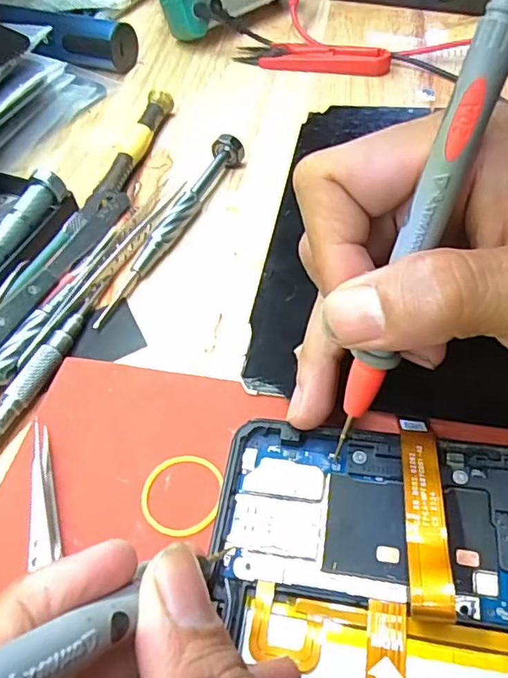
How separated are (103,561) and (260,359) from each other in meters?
0.109

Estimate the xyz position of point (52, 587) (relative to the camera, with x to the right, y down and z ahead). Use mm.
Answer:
(-39, 48, 105)

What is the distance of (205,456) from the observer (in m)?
0.191

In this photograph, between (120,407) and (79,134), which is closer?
(120,407)

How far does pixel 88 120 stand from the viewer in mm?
346

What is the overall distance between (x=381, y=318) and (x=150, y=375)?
10.8 cm

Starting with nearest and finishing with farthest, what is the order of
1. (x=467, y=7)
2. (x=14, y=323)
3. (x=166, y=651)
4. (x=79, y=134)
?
(x=166, y=651) < (x=14, y=323) < (x=79, y=134) < (x=467, y=7)

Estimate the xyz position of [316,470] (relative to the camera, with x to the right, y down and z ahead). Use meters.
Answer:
(0.020, 0.043, 0.179)

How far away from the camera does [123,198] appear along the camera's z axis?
285mm

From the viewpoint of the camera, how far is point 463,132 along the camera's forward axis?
12.5 centimetres

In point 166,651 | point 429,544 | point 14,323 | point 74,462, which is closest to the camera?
point 166,651

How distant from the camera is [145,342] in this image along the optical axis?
234 millimetres

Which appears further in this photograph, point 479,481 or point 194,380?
point 194,380

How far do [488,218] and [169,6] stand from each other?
324 mm

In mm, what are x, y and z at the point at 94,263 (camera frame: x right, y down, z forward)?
(-75, -36, 258)

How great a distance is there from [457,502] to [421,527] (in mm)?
19

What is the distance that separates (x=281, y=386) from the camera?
0.202 meters

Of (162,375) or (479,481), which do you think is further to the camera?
(162,375)

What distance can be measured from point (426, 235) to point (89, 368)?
0.463 feet

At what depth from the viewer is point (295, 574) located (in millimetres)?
161

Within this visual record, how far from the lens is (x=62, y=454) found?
0.641ft

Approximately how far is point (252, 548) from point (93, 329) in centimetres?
12.0

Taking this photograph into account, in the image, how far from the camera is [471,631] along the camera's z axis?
5.88 inches
